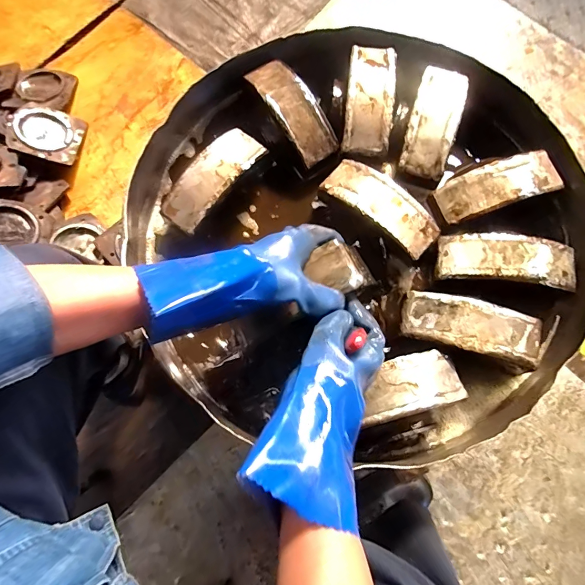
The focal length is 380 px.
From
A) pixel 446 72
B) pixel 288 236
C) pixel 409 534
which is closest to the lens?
pixel 288 236

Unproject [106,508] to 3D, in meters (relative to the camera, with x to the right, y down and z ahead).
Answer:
(-0.213, 0.247, 0.438)

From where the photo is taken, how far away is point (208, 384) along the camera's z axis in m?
0.50

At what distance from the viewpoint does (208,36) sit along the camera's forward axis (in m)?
1.11

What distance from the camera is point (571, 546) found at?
0.71 metres

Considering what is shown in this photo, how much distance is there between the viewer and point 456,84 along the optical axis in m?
0.53

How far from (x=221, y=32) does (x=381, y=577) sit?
129.5cm

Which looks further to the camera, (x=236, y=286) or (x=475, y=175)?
(x=475, y=175)

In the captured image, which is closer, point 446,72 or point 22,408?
point 22,408

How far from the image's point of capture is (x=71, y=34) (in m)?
1.13

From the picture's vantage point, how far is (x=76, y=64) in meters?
1.08

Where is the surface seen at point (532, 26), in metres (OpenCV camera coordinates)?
(0.658, -0.730, 1.054)

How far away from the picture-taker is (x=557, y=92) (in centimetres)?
100.1

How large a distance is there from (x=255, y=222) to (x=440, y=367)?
30.6 centimetres

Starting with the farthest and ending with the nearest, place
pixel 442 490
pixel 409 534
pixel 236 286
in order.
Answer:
1. pixel 442 490
2. pixel 409 534
3. pixel 236 286

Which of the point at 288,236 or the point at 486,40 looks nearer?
the point at 288,236

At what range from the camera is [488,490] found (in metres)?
0.73

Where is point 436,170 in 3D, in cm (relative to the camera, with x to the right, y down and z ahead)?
(19.0, -16.1, 50.9)

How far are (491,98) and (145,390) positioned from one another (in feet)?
2.63

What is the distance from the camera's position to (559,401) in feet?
2.50

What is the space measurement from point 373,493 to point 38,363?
59.1cm

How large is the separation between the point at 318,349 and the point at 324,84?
0.43m

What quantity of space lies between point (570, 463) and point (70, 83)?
148.1 centimetres
